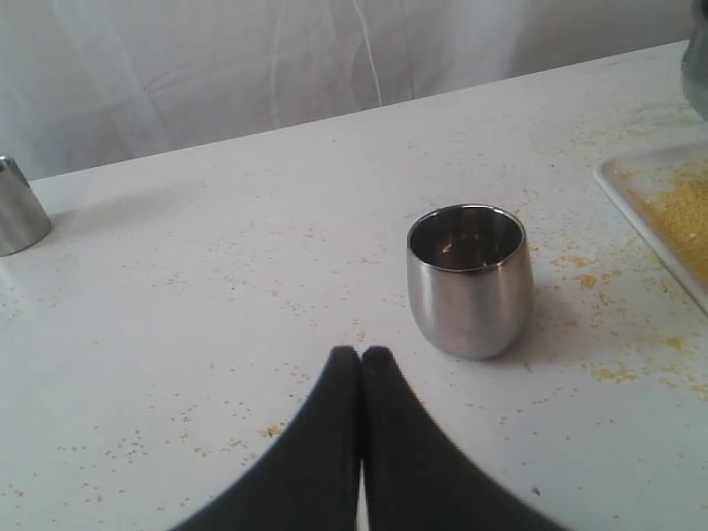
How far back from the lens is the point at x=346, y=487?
0.068 meters

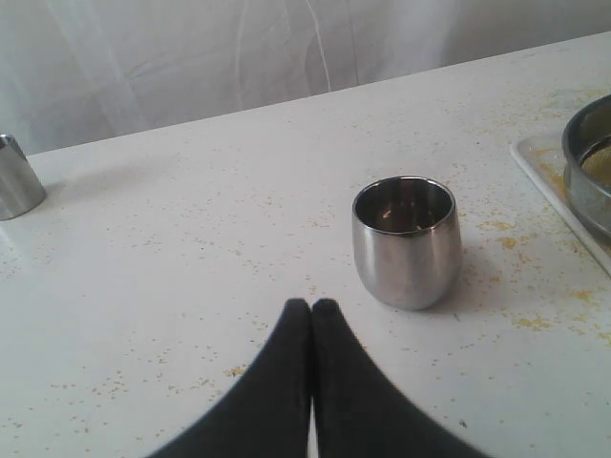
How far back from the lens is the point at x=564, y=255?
0.343 meters

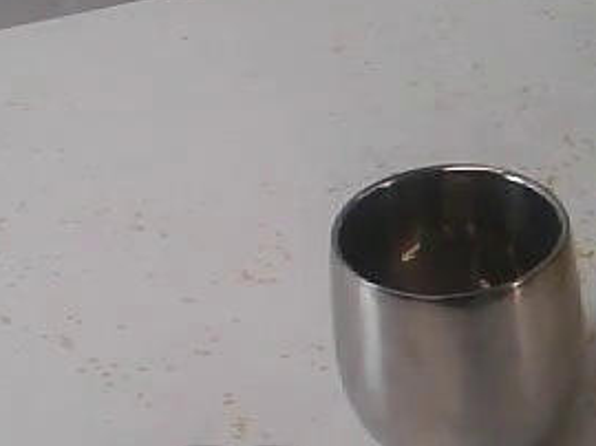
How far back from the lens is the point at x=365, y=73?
0.566 meters

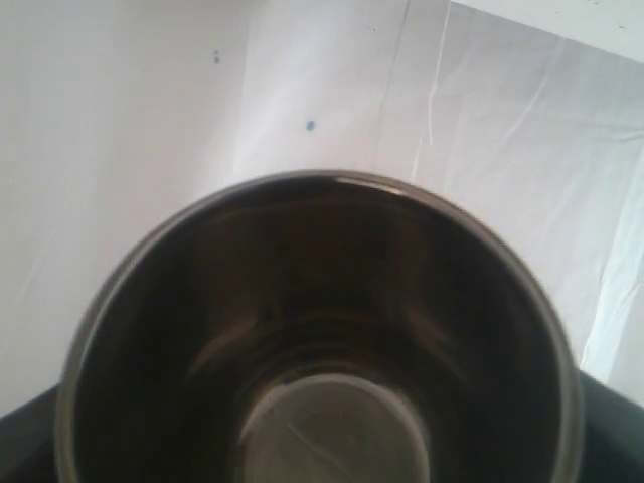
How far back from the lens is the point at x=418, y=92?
0.546 meters

